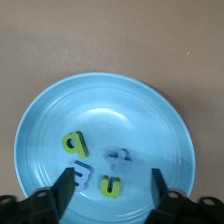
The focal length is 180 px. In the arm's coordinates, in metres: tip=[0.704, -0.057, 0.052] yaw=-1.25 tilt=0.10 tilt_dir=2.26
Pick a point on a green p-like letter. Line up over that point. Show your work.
Green p-like letter: at (74, 144)
Spot straight below the gripper: (118, 162)
Offset right in the image: about -0.052 m
Offset up in the image: about 0.021 m
Image right, in the arm's axes = (cos(yaw), sin(yaw)) = (cos(-1.25), sin(-1.25)) = (0.315, -0.949)
Image up, in the arm's axes = (-sin(yaw), cos(yaw)) = (0.949, 0.315)
Move = offset right * image right + offset up * image up = -0.052 * (0.315, -0.949) + 0.021 * (0.949, 0.315) = (0.004, 0.056) m
Goal = tip + move = (0.704, -0.057) + (0.004, 0.056) = (0.708, -0.001) m
Length of the move = sqrt(0.004^2 + 0.056^2) = 0.056 m
Lined up before moving (within 0.02 m)? 0.056 >= 0.02, so no
